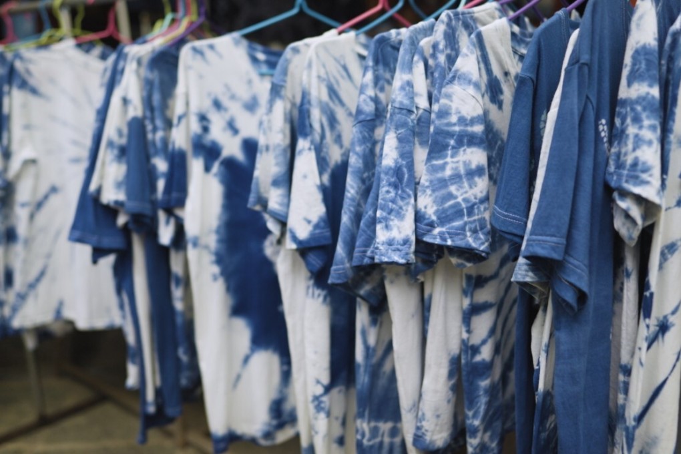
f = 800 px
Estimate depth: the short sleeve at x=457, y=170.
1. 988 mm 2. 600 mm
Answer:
1. 988 mm
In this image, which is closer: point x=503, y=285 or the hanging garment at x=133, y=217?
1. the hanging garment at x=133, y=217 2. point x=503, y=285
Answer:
2. point x=503, y=285
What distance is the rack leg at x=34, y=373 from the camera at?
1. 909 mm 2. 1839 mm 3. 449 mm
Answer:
2. 1839 mm
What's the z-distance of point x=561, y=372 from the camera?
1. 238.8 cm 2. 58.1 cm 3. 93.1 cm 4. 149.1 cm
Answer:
3. 93.1 cm
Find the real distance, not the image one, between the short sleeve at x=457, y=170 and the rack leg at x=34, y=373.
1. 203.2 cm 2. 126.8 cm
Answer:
2. 126.8 cm
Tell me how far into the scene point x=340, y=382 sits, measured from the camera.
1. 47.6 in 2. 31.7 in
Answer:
1. 47.6 in
